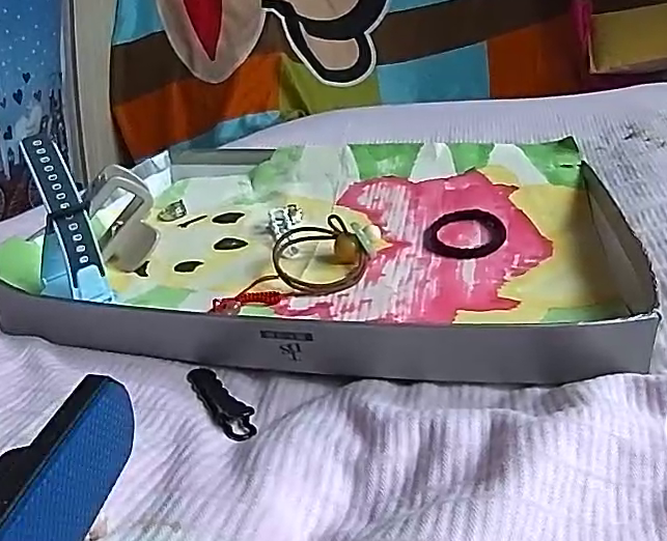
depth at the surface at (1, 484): 0.079 m
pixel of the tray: (443, 357)
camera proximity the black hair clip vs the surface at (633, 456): the surface at (633, 456)
